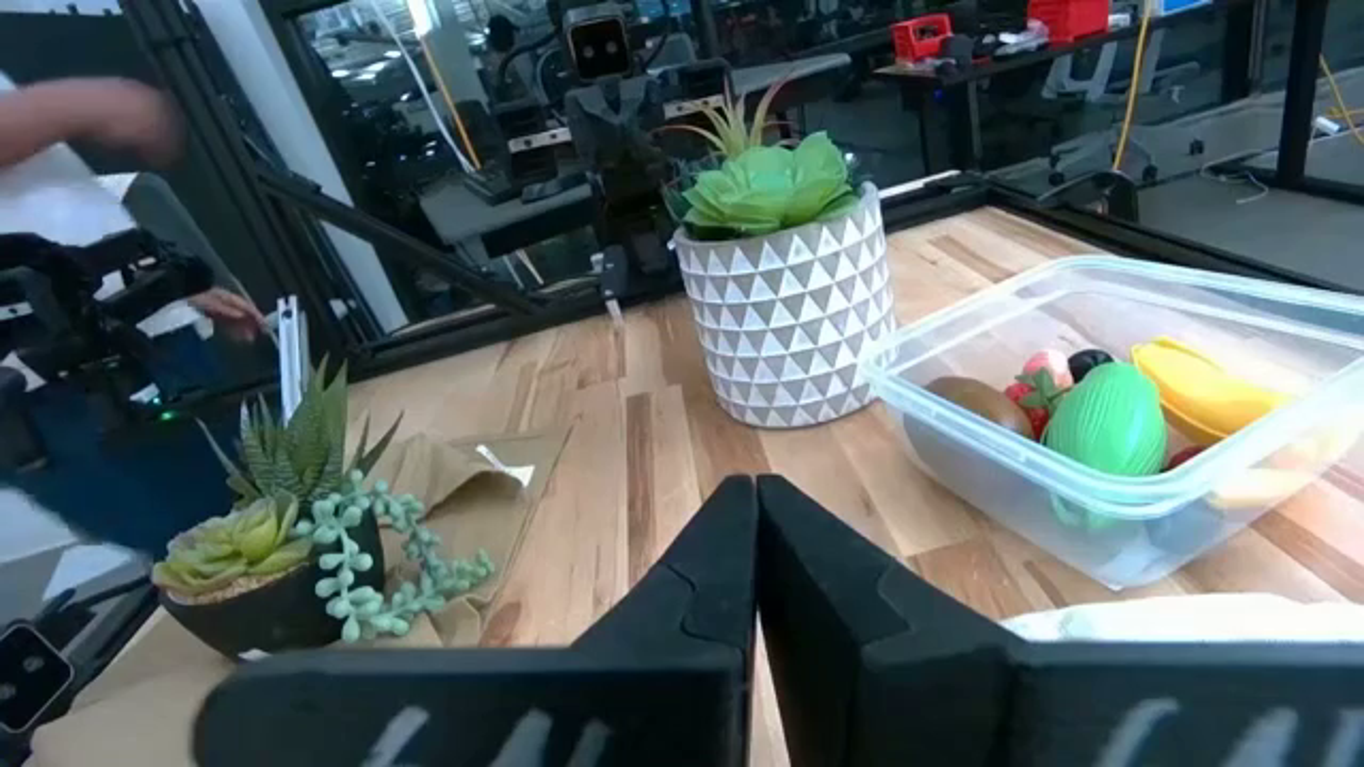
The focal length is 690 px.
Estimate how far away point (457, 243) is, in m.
1.06
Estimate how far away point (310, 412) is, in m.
0.36
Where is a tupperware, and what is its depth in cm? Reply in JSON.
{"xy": [1124, 525], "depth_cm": 23.8}
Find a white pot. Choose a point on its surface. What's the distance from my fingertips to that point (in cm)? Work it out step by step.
Where the fingertips would meet: at (761, 503), depth ≈ 10.9 cm
White pot: at (789, 288), depth ≈ 39.3 cm
Ahead = object depth - fingertip depth = 39.3 - 10.9 = 28.4 cm
Right of the fingertips ≈ 4.4 cm
Down from the fingertips ≈ -7.3 cm
Distance = sqrt(ahead^2 + right^2 + down^2) = sqrt(28.4^2 + 4.4^2 + (-7.3)^2) = 29.7 cm
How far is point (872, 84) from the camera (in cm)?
295.3
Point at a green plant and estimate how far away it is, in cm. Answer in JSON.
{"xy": [239, 544], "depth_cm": 32.5}
